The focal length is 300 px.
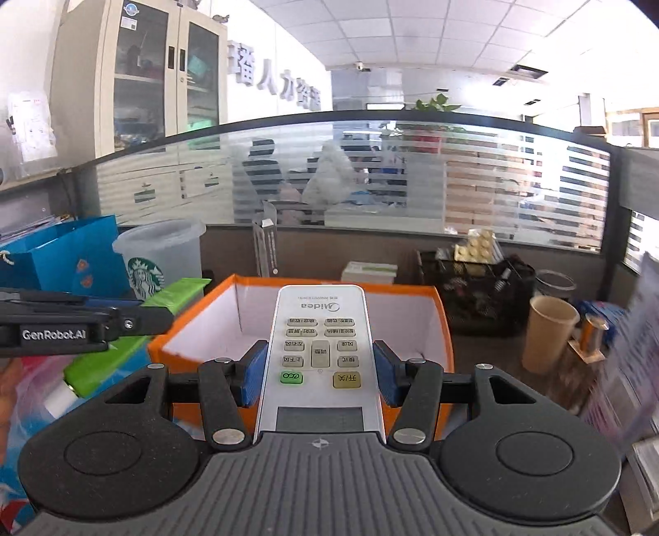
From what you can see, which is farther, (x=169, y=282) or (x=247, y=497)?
(x=169, y=282)

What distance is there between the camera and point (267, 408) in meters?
0.109

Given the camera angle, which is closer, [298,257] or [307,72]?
[298,257]

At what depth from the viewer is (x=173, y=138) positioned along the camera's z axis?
618 mm

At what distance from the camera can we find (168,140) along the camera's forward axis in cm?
62.4

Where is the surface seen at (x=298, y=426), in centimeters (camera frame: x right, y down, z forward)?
(-0.7, 5.5, 10.2)

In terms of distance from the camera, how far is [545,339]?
0.318 metres

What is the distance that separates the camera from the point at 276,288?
43.3cm

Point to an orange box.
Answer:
(443, 331)

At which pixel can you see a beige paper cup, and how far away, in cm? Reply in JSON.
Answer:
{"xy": [548, 334], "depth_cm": 31.3}

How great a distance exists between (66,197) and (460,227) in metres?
1.276

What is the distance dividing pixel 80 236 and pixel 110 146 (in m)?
0.513

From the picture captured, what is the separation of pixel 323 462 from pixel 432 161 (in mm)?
528

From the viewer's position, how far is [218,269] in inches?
27.23

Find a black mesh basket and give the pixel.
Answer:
(478, 289)

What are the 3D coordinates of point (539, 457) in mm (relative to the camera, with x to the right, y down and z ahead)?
(44, 36, 41)

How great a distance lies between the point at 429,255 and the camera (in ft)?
1.647

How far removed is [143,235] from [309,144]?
1.123 feet

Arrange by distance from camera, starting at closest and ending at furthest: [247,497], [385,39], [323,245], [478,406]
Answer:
[247,497] < [478,406] < [323,245] < [385,39]

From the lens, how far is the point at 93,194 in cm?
78.5
